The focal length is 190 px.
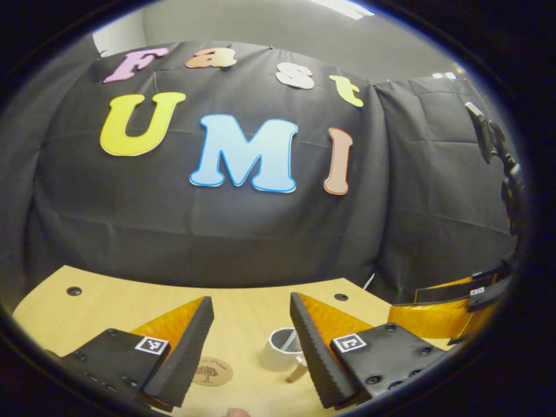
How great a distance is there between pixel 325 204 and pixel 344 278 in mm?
438

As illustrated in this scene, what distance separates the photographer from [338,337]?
0.074 meters

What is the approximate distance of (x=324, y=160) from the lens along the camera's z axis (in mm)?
810

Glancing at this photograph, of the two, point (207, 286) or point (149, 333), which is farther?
point (207, 286)

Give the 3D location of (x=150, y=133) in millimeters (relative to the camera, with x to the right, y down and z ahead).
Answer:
(-475, -339, 532)

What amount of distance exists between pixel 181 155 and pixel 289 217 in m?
0.499

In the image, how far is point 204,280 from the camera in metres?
0.608

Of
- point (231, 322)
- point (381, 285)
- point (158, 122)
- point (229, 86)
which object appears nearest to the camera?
point (231, 322)

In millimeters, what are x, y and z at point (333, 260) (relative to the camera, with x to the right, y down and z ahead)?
(274, 275, 828)

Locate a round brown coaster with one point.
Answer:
(212, 370)

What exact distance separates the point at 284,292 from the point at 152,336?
0.658 meters

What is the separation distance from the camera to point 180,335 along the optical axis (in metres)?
0.068

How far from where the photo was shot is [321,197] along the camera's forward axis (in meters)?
0.799

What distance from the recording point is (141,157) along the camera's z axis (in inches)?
20.60

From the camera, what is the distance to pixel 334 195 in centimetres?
82.8

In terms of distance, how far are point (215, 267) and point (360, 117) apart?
121.7cm

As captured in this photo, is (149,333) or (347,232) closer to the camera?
(149,333)

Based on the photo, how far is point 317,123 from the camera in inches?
31.93

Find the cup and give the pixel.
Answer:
[280, 347]
